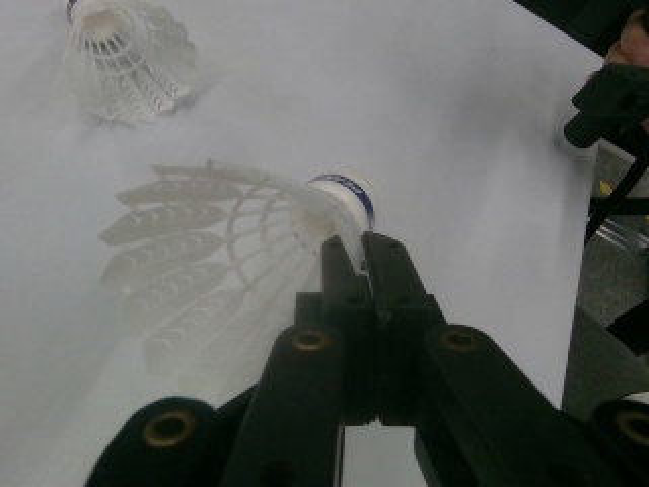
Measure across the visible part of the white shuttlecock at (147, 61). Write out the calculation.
True span ≈ 7.3 cm
Edge pixels: (63, 61), (193, 61)
Span in the image = 193 - 63 = 130 px
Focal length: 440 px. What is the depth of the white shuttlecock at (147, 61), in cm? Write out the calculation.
Depth = focal length · true span / span in the image = 440 · 7.3 / 130 = 24.7 cm
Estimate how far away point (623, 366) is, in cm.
40.8
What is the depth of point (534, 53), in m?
0.373
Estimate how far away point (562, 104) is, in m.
0.355
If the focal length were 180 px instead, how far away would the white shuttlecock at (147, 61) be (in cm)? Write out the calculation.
Depth = focal length · true span / span in the image = 180 · 7.3 / 130 = 10.1 cm
